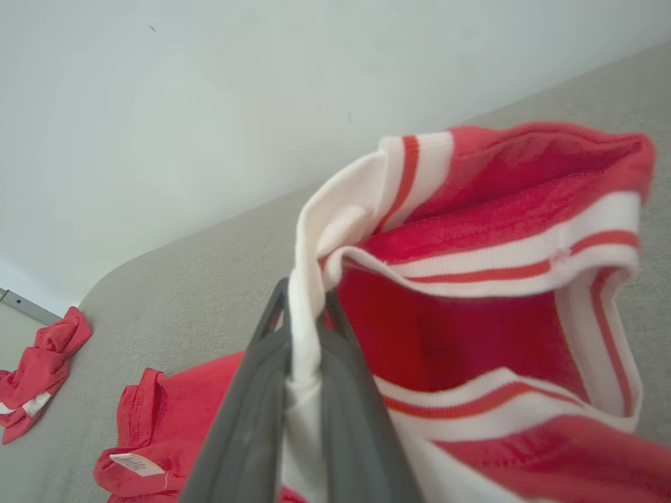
Given 0.1 m, is pixel [178, 434] nearer the camera than that? Answer yes or no.
Answer:
No.
What depth does the camera see pixel [658, 135] at? Answer in m.
Answer:
Approx. 0.228 m.
From this vantage point, how far off is pixel [69, 244]? Answer in m.
Answer:
Approx. 0.817 m.
Please tell me the depth of pixel [131, 90] as seen from the camera. Answer in m.
Answer:
Approx. 0.503 m.
Guess how far pixel [17, 398] is from the lens. Answer in m.
Answer:
Approx. 0.400 m.
Can you tell if pixel [661, 235] is closer to the camera than pixel [212, 236]? Answer yes or no.
Answer:
Yes.
